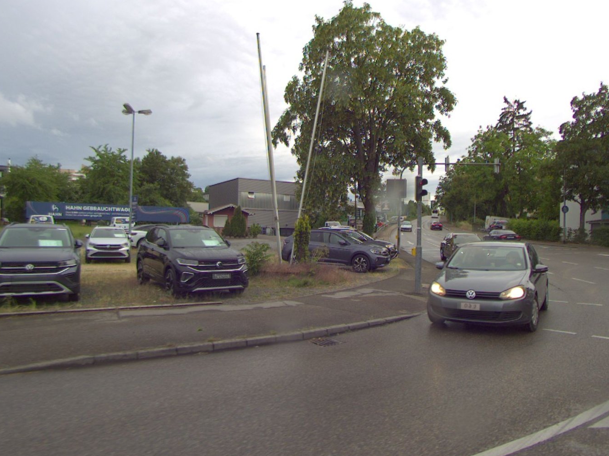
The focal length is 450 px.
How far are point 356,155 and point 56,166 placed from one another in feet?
209

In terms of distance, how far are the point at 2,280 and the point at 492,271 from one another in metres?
8.76

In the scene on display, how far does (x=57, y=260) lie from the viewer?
28.8 ft

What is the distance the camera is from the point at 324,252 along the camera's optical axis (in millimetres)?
16768

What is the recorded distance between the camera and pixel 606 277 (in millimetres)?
14186

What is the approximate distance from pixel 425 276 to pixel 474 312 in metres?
6.68

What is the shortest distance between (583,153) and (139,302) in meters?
37.0

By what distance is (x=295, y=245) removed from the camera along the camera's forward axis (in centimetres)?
1409

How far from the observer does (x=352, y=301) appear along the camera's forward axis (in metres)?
9.41

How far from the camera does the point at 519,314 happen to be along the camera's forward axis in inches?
306

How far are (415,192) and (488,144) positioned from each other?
5964 centimetres

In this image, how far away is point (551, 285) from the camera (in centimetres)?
1287

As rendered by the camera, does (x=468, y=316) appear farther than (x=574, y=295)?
No

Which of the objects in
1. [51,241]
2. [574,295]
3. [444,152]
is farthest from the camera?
[444,152]

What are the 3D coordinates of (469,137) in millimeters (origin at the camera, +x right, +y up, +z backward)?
(25485, 13465, -69863)

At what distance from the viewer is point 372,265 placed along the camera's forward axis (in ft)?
55.4

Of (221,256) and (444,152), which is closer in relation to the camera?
(221,256)

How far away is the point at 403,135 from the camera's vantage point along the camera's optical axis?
2644 centimetres

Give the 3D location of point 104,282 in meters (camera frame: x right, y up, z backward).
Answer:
(-4.85, -1.28, -10.81)

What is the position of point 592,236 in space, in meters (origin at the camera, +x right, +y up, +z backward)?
(22.66, -0.66, -35.68)

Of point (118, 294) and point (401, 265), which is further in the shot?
point (401, 265)

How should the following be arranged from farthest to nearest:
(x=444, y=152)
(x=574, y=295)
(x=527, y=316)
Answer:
1. (x=444, y=152)
2. (x=574, y=295)
3. (x=527, y=316)

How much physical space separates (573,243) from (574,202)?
12.8 metres
